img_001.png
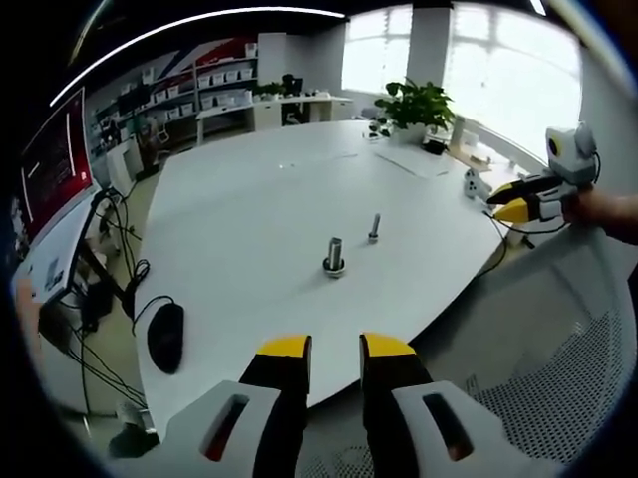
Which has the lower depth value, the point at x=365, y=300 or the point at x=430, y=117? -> point at x=365, y=300
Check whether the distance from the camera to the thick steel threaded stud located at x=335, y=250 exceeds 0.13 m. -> Yes
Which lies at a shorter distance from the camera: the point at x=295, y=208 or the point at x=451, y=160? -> point at x=295, y=208
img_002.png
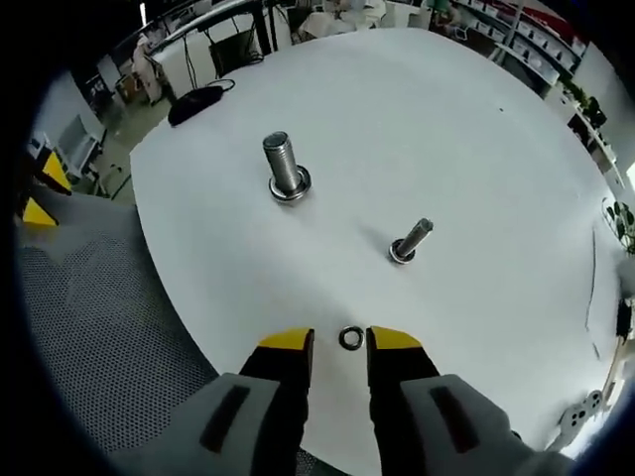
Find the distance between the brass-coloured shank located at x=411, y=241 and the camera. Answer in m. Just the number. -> 0.128
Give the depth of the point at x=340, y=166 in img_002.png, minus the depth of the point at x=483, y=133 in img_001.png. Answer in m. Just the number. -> -1.647
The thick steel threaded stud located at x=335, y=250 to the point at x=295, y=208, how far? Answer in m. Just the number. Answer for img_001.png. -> 0.210
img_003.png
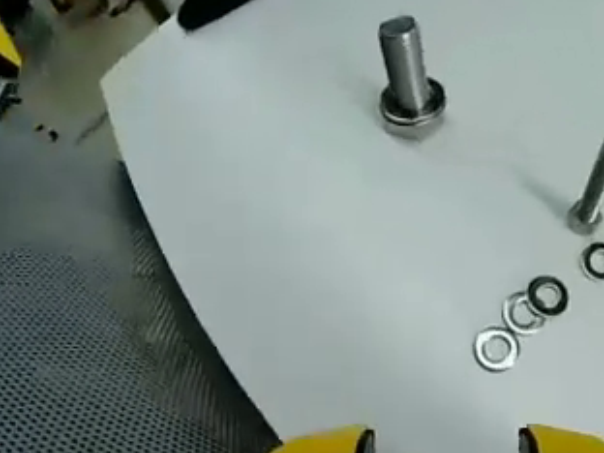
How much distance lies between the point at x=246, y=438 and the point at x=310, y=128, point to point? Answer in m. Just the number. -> 0.179
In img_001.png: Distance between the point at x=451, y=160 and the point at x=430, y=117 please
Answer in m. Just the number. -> 0.240
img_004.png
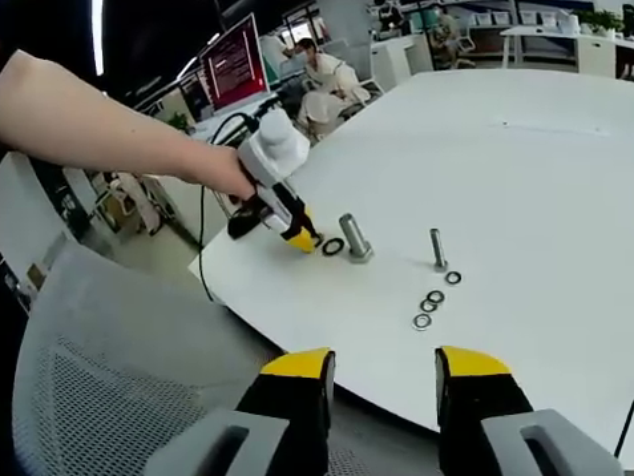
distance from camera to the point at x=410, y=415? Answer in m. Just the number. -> 0.203
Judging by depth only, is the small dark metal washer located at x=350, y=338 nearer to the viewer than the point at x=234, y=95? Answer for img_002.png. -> Yes
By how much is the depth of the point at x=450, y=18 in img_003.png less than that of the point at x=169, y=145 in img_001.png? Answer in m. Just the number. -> 3.249
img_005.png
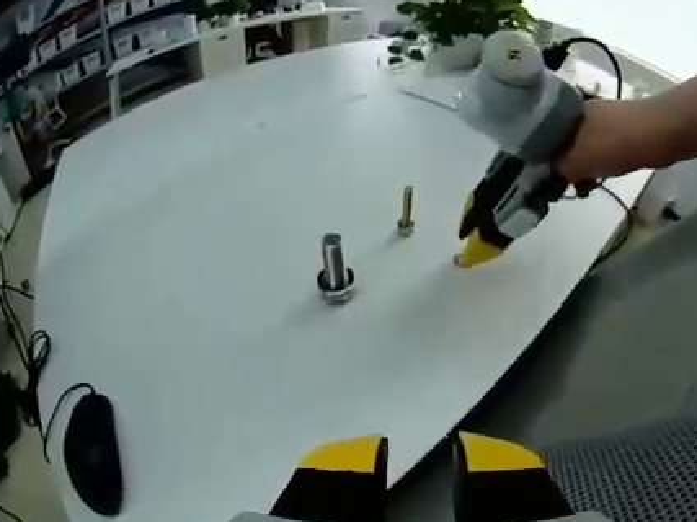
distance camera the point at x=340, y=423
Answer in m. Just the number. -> 0.242
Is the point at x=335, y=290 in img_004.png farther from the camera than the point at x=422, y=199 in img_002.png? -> Yes
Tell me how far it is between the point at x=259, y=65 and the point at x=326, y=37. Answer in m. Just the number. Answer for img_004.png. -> 5.215
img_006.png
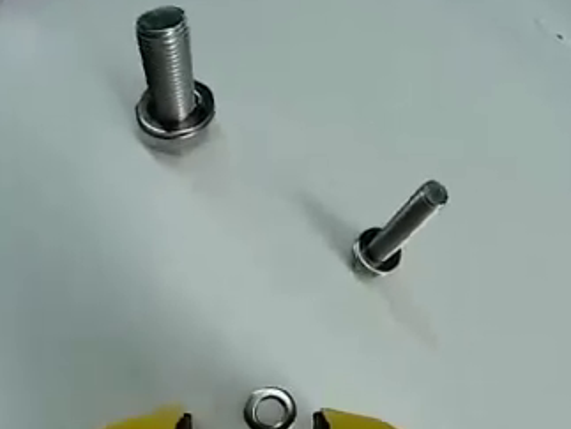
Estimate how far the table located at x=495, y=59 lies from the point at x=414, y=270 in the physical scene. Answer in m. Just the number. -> 0.214
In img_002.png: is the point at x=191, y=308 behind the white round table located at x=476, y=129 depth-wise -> No
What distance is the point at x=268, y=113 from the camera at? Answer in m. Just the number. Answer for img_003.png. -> 0.271
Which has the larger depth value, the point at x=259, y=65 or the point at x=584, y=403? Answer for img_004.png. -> point at x=259, y=65
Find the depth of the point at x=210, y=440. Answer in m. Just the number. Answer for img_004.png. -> 0.053
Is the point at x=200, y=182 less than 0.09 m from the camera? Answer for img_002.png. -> No
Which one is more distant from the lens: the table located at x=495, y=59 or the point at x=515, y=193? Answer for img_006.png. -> table located at x=495, y=59
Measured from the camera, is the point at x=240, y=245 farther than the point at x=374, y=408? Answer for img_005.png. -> Yes
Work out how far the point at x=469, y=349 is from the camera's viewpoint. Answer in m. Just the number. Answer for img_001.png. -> 0.234
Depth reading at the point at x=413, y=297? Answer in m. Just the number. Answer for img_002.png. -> 0.151
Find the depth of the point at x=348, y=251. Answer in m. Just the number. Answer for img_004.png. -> 0.391
